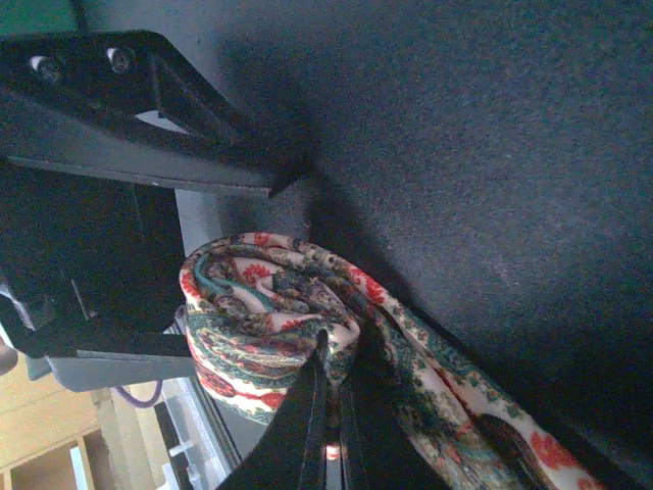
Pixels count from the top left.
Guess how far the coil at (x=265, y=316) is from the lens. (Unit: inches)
3.4 inches.
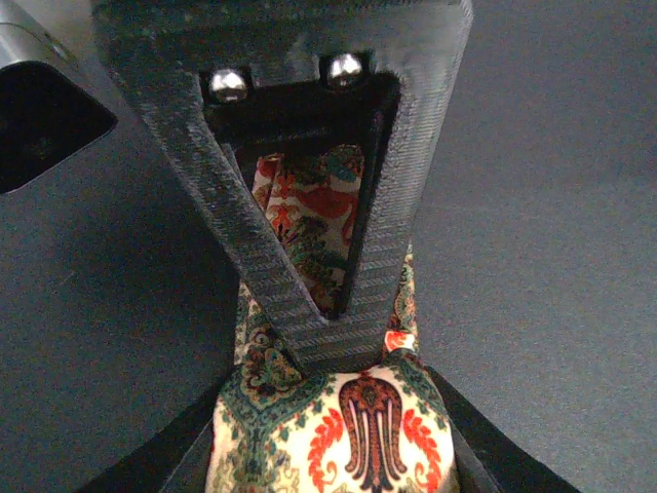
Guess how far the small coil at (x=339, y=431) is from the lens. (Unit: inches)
2.7 inches.
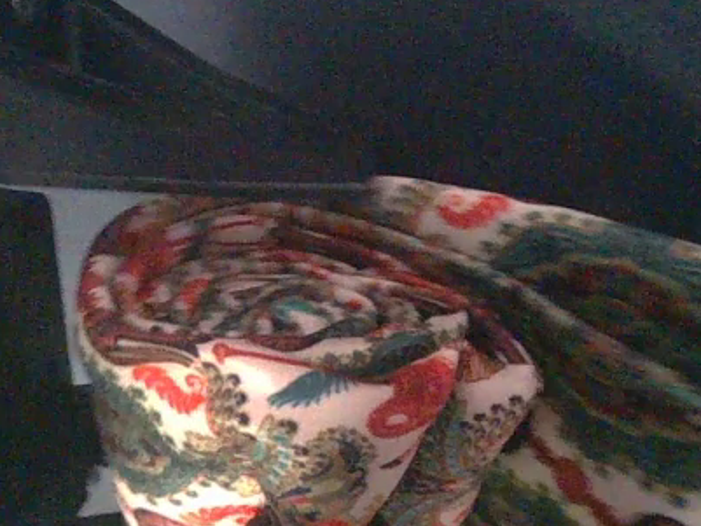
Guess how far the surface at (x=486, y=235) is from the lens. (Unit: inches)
3.7 inches.
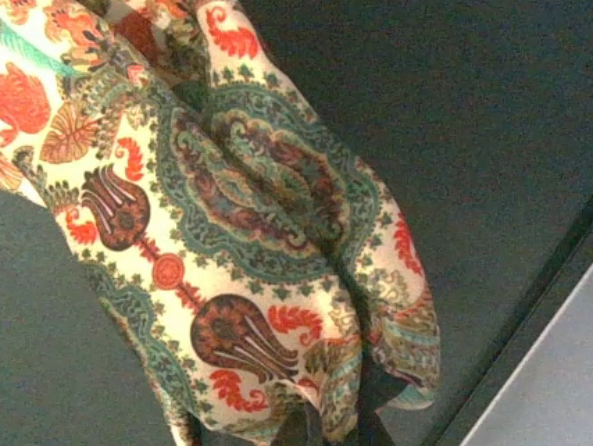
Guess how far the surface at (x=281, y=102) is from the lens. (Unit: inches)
4.2 inches.
